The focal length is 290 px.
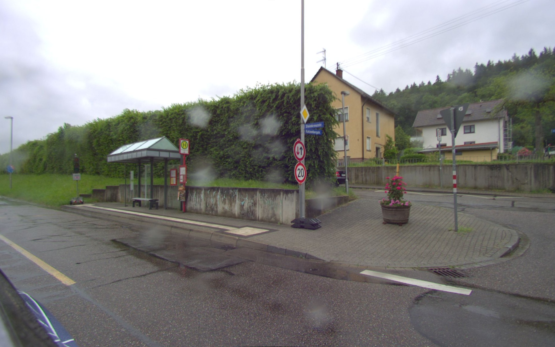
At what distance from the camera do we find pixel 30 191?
26.4 meters

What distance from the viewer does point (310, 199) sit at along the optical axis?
882 centimetres

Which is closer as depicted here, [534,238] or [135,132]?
[534,238]

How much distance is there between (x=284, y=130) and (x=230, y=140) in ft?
11.3

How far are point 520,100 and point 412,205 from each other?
19371mm

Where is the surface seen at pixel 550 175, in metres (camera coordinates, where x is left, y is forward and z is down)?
(-12.94, 13.44, 0.15)

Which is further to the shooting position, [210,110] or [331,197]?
[210,110]

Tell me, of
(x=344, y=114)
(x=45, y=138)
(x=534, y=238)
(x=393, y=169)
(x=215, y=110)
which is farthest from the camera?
(x=45, y=138)

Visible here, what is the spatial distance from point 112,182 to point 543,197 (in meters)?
23.6

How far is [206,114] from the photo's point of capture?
14150 millimetres

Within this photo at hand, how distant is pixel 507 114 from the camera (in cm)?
1902

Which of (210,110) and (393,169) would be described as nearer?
(210,110)

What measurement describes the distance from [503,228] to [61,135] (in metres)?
33.7

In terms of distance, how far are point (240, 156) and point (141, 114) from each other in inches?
341

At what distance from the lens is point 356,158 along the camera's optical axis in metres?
26.9

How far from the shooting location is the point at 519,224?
7160 millimetres

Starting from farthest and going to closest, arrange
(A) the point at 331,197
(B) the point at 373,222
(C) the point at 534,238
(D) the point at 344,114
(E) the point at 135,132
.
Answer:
(E) the point at 135,132, (D) the point at 344,114, (A) the point at 331,197, (B) the point at 373,222, (C) the point at 534,238

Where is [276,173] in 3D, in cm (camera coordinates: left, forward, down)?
(-14, 1175, 3)

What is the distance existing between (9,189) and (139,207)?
2906 cm

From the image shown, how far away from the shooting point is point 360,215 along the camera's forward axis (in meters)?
9.01

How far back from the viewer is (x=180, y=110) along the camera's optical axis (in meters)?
15.3

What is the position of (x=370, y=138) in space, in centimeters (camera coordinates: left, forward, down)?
(-955, 2836, -330)

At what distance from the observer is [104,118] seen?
73.1ft
